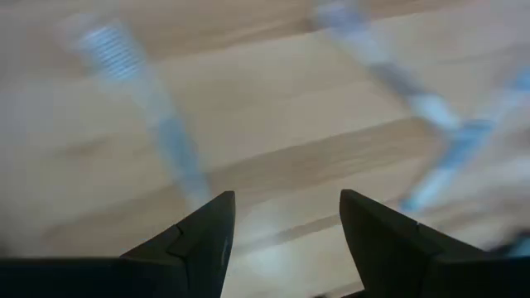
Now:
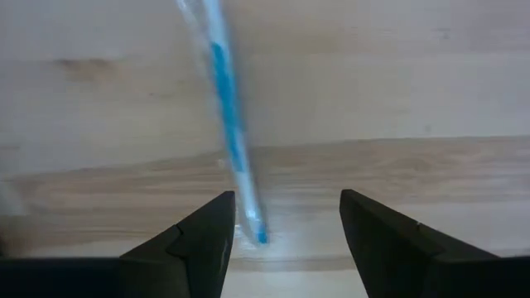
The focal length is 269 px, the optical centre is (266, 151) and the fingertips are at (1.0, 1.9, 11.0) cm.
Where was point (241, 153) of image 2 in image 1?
[197, 177]
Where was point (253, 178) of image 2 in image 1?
[210, 191]
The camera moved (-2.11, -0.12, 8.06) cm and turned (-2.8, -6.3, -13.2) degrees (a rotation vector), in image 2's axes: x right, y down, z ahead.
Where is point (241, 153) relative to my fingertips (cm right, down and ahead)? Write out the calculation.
Same point in image 1: (197, 177)
Lens distortion: small
With the camera's turn undone = (197, 177) rotated by (2.8, 6.3, 13.2) degrees = (225, 151)
Shift in x = 225 - 241 = -16 px
Pixels from centre = 225 - 266 = -41 px
Depth = (focal length * move right - pixels from centre * move ahead) / shift = (269 * (-2.11) - (-41) * 8.06) / (-16) = (-567.59 - (-330.46)) / (-16) = -237.13 / (-16) = 14.8 cm
Right of the camera = (x - centre x) * depth / focal length = (241 - 266) * 14.8 / 269 = -1.4 cm
Down from the camera = (y - centre y) * depth / focal length = (153 - 151) * 14.8 / 269 = 0.1 cm
Offset = (right, down, depth) - fingertips = (-1.4, 0.1, 14.8) - (1.0, 1.9, 11.0) = (-2.4, -1.8, 3.8) cm
If I closed now, would that point be between the fingertips? no
